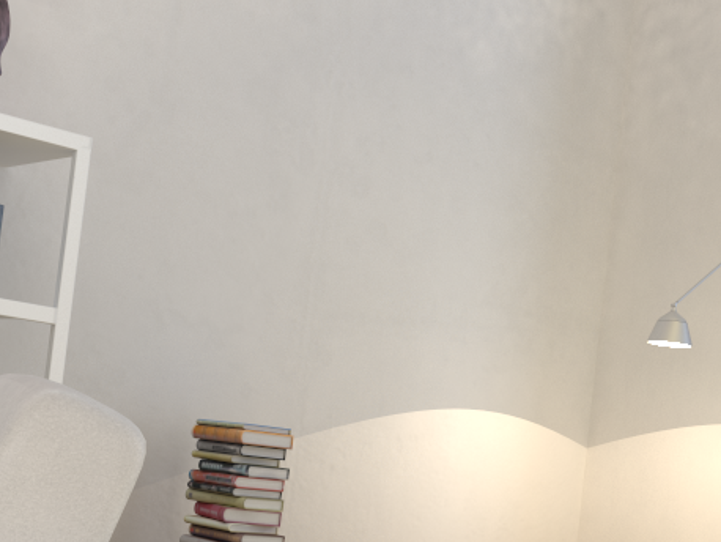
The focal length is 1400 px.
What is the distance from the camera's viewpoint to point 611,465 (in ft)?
18.8

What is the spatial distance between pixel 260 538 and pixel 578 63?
8.78 feet

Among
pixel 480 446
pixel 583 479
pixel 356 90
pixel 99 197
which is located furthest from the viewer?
pixel 583 479

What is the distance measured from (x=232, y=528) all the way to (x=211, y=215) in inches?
42.1

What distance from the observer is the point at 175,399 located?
4426mm

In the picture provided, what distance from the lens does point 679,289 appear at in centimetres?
567

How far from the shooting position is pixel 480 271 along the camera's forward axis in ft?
17.8

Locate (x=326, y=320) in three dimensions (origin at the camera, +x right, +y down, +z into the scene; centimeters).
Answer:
(-12, 17, 487)

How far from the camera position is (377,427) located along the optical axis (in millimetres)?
5030

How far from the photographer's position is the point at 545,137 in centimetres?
569

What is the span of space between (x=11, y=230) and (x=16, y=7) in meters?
0.65

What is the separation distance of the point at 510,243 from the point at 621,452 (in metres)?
0.98

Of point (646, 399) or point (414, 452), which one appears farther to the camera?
point (646, 399)

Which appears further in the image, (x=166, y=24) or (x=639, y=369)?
(x=639, y=369)

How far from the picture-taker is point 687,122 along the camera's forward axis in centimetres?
579

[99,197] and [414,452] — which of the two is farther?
[414,452]

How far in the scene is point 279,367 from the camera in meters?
4.73

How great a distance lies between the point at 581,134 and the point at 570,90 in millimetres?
187

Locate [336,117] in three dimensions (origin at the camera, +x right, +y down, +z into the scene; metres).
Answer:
(-0.09, -0.53, 4.92)

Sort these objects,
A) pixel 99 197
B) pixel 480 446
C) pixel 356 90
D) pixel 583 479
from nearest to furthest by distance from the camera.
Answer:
pixel 99 197
pixel 356 90
pixel 480 446
pixel 583 479

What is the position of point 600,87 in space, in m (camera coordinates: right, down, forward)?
(0.99, -0.75, 5.93)

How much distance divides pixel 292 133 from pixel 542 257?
53.9 inches

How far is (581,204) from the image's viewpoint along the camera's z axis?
19.2 feet
